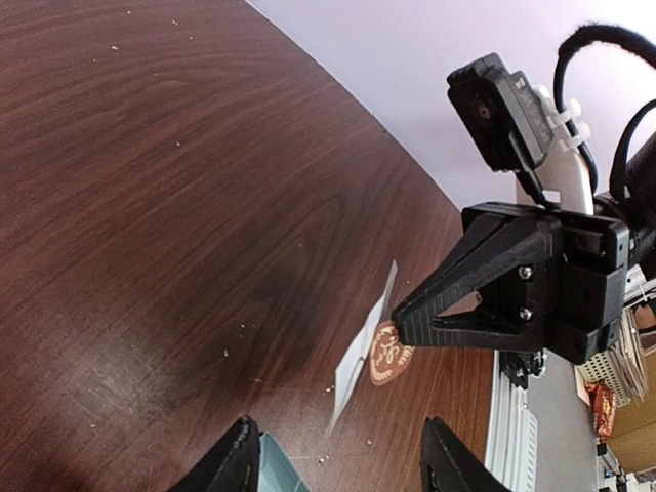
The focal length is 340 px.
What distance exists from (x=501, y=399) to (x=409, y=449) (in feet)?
0.629

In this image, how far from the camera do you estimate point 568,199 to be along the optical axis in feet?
0.465

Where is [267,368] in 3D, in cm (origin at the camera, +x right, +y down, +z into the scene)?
(-4.3, 6.9, 20.1)

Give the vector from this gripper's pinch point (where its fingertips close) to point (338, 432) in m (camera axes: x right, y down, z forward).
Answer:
(0.000, 0.064, 0.117)

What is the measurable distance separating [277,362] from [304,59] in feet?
1.490

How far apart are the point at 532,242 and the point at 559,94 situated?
0.068m

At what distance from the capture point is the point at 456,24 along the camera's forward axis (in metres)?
0.437

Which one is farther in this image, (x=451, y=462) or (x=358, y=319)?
(x=358, y=319)

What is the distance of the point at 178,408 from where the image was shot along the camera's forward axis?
155mm

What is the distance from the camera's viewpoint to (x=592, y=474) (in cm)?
47.3

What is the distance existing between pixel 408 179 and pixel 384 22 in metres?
0.276

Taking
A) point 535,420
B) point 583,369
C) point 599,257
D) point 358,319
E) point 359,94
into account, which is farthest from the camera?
point 583,369

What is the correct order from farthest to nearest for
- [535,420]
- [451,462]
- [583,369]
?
[583,369] → [535,420] → [451,462]

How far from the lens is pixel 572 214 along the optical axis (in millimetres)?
137

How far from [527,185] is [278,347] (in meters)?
0.174

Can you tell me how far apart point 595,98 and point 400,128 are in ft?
1.130

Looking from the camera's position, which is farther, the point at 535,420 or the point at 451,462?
the point at 535,420

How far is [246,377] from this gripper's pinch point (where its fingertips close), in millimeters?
113

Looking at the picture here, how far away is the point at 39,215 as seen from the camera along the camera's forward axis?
5.72 inches

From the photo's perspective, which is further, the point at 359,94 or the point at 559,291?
the point at 359,94

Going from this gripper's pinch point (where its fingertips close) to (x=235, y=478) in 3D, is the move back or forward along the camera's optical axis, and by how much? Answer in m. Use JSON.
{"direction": "back", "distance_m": 0.022}

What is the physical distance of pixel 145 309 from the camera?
6.65 inches

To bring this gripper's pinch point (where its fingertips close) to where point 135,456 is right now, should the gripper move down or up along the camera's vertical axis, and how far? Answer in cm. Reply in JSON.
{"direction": "down", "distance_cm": 4.3}

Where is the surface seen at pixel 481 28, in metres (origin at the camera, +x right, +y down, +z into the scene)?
(0.225, -0.357, 0.427)

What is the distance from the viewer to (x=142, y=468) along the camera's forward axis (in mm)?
127

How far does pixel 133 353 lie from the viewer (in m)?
0.154

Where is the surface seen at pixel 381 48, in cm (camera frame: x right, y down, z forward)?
(7.4, -34.6, 50.2)
